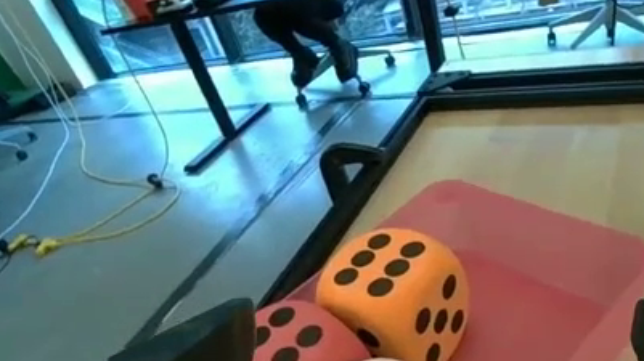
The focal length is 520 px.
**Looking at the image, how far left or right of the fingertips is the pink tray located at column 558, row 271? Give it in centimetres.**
12.0 centimetres right

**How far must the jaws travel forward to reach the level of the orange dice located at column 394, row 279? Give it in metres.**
0.200 metres

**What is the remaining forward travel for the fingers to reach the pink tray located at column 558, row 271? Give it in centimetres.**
27.4 centimetres

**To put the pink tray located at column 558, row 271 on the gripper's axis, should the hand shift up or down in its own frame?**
down

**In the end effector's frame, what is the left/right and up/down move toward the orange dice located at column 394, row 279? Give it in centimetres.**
0.8 centimetres left and 8.4 centimetres down

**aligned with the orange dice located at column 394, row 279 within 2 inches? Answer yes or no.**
no

